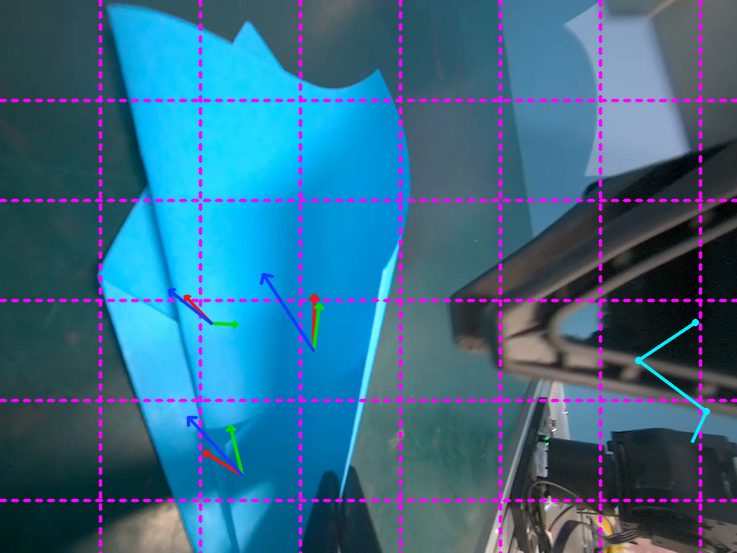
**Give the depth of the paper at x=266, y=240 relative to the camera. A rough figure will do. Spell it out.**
Nine centimetres.

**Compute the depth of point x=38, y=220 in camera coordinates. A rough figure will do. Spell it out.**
Six centimetres.

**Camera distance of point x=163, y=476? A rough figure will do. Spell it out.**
Seven centimetres.

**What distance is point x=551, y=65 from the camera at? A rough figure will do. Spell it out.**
Forty-nine centimetres.

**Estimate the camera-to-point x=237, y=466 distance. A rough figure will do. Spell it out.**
Eight centimetres.

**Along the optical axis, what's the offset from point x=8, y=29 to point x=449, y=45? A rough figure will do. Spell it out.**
Twenty-two centimetres.

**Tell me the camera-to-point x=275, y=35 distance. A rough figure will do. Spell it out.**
Eleven centimetres.

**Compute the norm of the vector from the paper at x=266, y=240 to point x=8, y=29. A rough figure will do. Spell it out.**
Six centimetres.

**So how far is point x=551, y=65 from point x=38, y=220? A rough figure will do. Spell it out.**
Sixty-one centimetres.

